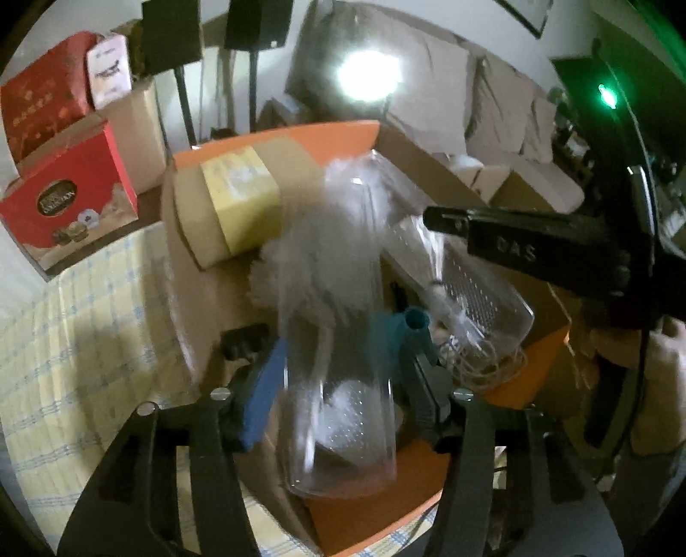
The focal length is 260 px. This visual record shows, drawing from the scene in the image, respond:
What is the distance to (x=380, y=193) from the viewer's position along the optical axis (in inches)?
10.11

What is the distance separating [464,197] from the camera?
233 millimetres

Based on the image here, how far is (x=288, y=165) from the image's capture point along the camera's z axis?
199mm

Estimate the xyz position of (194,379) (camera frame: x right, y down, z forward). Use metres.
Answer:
(-0.064, 0.045, 0.097)

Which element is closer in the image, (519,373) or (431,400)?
(431,400)

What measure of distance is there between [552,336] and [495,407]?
0.514 ft

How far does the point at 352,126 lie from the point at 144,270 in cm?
26.9

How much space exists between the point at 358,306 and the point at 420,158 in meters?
0.183

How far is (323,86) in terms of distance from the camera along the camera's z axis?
674 millimetres

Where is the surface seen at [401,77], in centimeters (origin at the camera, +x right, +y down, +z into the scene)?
(19.1, -63.0, 65.1)

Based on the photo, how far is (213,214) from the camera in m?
0.168

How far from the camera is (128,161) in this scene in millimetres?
413

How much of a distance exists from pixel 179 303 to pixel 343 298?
0.108m

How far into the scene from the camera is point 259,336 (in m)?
0.184

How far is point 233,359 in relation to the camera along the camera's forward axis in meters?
0.172

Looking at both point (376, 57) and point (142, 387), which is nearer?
point (142, 387)

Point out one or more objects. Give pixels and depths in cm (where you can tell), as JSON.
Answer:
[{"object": "yellow-labelled carton", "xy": [239, 201], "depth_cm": 17.3}, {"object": "cardboard box", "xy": [192, 274]}, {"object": "teal vase", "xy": [404, 330], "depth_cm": 15.4}]

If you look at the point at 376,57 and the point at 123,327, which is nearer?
the point at 123,327
